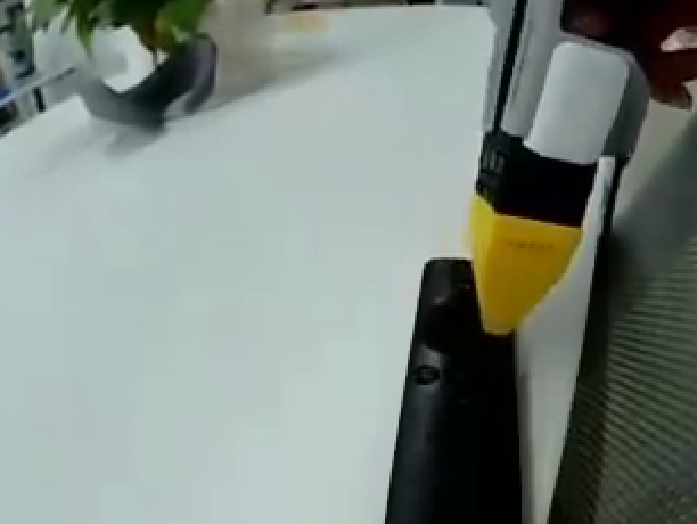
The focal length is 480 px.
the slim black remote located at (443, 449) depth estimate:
4.8 inches
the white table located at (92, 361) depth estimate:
8.4 inches
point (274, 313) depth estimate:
8.7 inches
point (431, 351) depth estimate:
6.0 inches
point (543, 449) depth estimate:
5.4 inches
